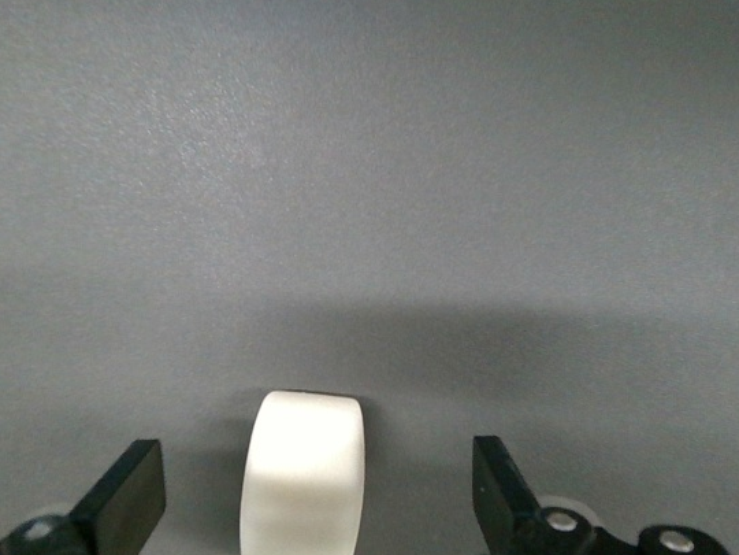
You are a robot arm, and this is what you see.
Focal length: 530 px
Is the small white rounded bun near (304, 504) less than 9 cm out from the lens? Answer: no
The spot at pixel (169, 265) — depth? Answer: 18.7 cm
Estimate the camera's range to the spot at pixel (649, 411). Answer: 19.8 cm
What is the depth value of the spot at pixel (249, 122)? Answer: 18.5 cm
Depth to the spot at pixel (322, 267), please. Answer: 19.0 cm
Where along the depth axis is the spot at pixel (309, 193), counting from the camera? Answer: 18.8 cm
